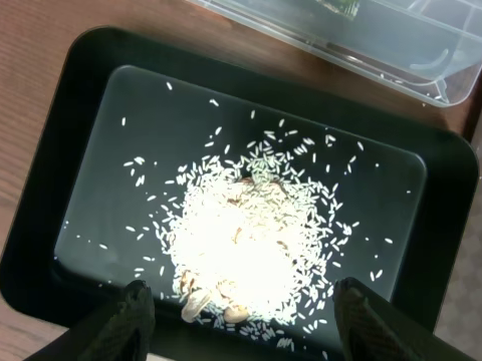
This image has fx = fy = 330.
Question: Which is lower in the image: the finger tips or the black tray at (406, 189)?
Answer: the finger tips

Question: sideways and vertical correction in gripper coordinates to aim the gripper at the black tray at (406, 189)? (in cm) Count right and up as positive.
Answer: 12.3, -3.9

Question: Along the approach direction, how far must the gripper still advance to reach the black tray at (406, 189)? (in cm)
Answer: 14.3

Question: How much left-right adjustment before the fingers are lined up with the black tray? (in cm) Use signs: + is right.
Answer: 12.3

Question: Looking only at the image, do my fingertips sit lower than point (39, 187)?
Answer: yes

